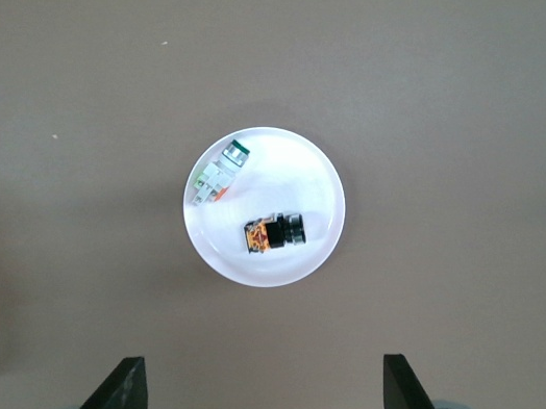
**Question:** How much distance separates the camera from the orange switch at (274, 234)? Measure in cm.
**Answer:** Roughly 45.7 centimetres.

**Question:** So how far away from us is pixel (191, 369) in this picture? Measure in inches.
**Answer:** 20.3 inches.

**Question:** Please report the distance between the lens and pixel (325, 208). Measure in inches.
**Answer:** About 18.5 inches from the camera.

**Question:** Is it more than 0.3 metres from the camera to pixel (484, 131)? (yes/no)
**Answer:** Yes

